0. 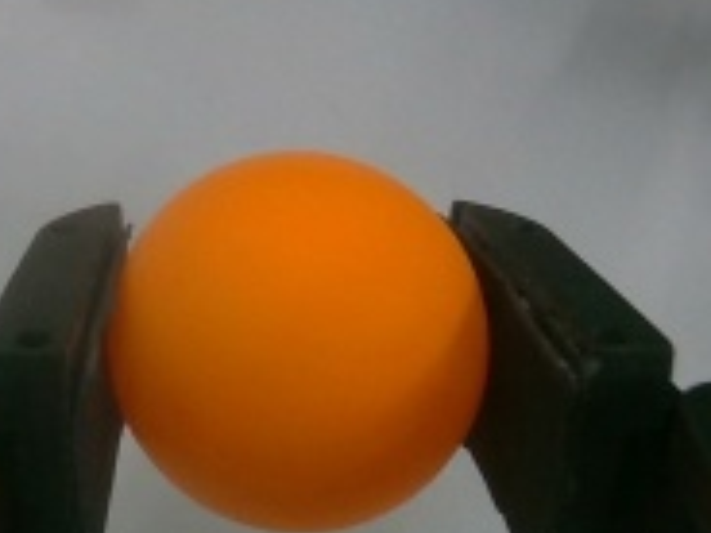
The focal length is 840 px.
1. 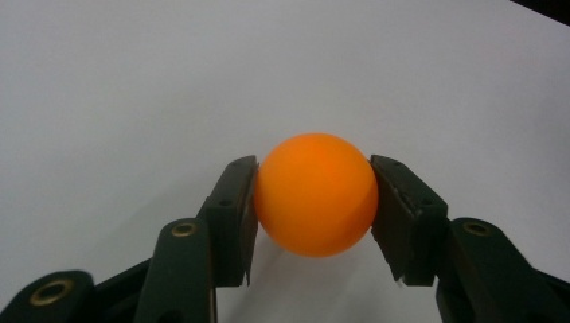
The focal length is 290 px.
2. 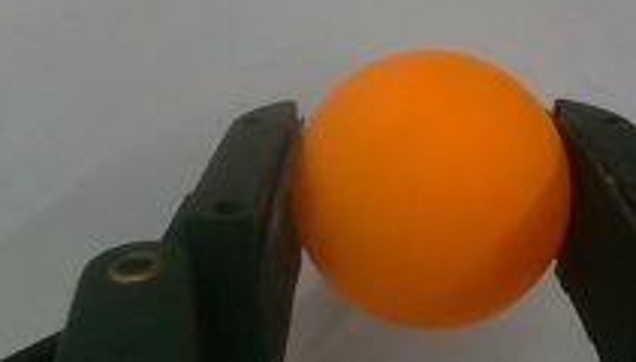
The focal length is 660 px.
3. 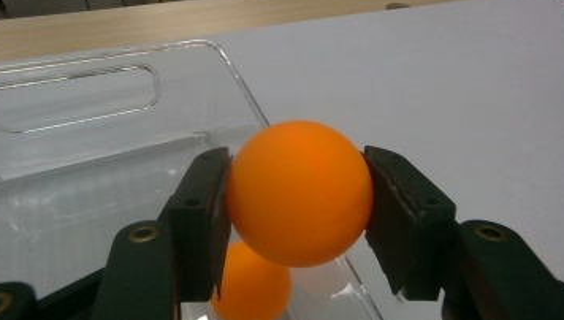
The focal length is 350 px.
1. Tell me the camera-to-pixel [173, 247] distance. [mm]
Roughly 66 mm
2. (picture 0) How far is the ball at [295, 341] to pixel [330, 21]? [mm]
Roughly 200 mm
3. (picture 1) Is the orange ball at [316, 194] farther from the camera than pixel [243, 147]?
No
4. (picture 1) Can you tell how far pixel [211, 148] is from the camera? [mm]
Roughly 157 mm
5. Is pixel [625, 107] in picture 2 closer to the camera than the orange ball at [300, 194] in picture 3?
No
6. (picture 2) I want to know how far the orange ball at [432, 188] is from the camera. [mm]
Roughly 69 mm
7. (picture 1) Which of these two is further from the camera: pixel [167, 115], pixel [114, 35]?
Pixel [114, 35]
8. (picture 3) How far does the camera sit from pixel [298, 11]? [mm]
Roughly 418 mm
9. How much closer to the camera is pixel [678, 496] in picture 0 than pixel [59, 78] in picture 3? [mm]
98 mm
